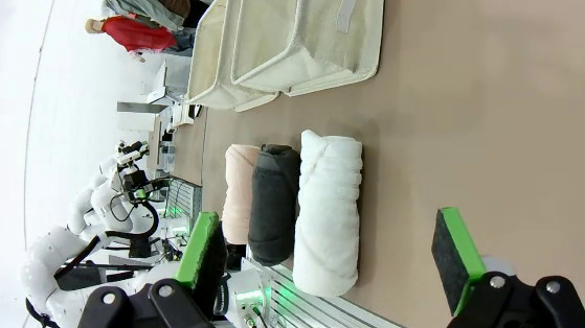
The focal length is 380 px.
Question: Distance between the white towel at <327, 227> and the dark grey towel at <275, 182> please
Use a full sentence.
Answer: The segment joining the white towel at <327, 227> and the dark grey towel at <275, 182> has a length of 7.1 inches.

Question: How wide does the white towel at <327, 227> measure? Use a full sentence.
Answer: The span of the white towel at <327, 227> from edge to edge is 3.0 inches.

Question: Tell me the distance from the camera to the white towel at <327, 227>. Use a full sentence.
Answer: Measured from the camera, the white towel at <327, 227> is 18.0 inches away.

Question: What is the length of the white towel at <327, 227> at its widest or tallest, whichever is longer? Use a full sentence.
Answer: The actual length of the white towel at <327, 227> is close to 8.2 inches.

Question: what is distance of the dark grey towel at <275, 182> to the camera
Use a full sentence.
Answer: The distance from the camera to the dark grey towel at <275, 182> is 24.2 inches.

